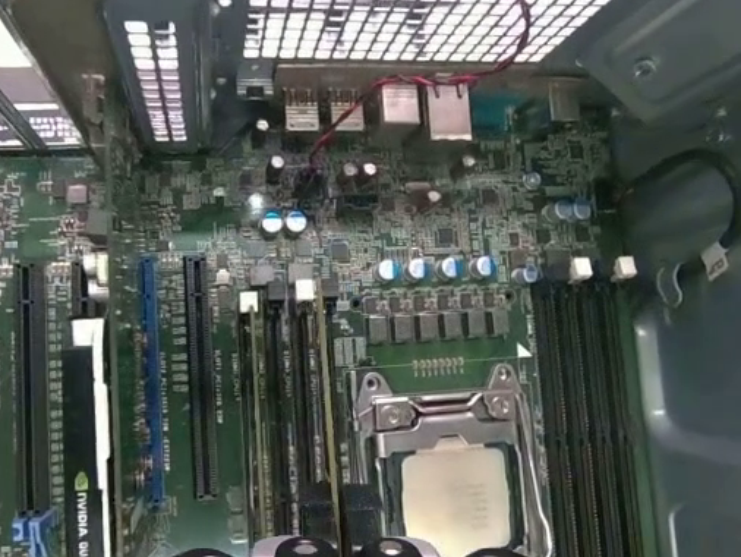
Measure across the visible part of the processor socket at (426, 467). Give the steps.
Actual size ≈ 7.3 cm
Edge pixels: (361, 471), (535, 461)
Apparent size = √((535 - 361)² + (471 - 461)²) = 174 px
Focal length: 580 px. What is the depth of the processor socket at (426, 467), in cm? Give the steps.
Depth = focal length · actual size / apparent size = 580 · 7.3 / 174 = 24.3 cm
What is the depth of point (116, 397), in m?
0.150
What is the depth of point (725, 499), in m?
0.213
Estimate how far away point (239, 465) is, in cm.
22.0
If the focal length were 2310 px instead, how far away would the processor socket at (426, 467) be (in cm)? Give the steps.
Depth = focal length · actual size / apparent size = 2310 · 7.3 / 174 = 96.9 cm
